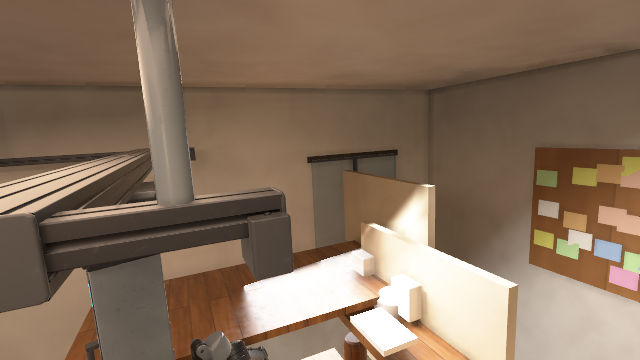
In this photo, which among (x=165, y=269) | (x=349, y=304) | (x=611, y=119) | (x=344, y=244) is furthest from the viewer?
(x=344, y=244)

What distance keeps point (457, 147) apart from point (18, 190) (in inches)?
108.28

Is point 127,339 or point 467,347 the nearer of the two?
point 127,339

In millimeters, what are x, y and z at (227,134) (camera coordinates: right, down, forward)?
(-645, -317, 2185)

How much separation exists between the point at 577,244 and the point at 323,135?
5.884 feet

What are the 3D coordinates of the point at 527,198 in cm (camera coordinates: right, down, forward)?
(142.3, 12.7, 214.8)

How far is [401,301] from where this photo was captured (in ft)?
5.044

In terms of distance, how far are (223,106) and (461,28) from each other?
5.145 feet

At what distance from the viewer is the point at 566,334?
79.22 inches

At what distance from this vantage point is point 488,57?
1594 mm

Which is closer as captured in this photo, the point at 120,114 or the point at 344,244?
the point at 120,114

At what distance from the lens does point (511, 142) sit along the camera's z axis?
86.94 inches

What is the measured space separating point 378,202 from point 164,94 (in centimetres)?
193.8

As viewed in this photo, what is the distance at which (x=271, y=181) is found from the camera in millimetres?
2356

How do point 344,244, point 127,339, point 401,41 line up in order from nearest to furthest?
point 127,339, point 401,41, point 344,244

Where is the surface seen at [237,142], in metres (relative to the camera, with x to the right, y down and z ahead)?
(-0.584, -0.266, 2.219)

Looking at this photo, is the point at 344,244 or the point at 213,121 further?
the point at 344,244

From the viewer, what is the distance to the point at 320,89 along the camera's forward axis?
243.1cm

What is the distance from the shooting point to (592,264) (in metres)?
1.824

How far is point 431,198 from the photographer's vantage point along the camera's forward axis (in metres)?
1.691

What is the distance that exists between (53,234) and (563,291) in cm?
257.9

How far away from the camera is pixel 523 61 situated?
1745mm

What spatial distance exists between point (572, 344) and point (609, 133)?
132.7 centimetres
